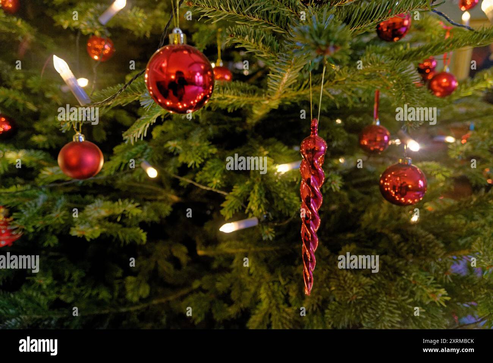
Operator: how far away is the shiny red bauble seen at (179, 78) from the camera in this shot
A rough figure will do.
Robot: Depth: 11 inches.
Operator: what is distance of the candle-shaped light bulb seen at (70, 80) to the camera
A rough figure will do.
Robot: 14 inches or so.
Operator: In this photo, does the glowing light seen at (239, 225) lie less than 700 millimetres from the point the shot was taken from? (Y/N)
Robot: Y
